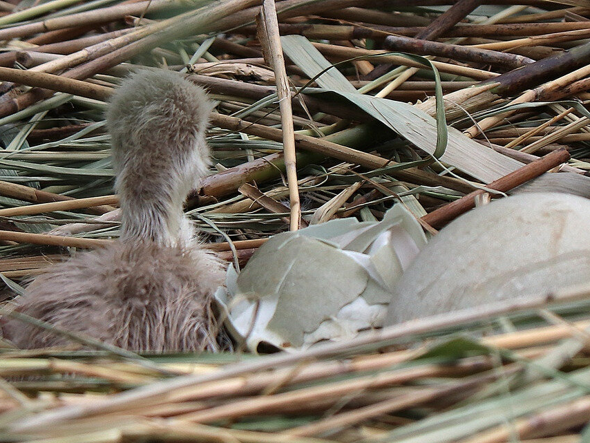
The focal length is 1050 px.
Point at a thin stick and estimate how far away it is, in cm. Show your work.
Position in the image: (498, 186)
Opposite edges: (426, 222), (567, 151)
Apparent size = sqrt((567 - 426)**2 + (222 - 151)**2) = 158 px
Real size ~ 7.3 cm
Depth = focal length * real size / apparent size = 1050 * 7.3 / 158 = 48.5 cm
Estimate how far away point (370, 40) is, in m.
0.676
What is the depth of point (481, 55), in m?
0.618
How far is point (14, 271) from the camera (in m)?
0.507
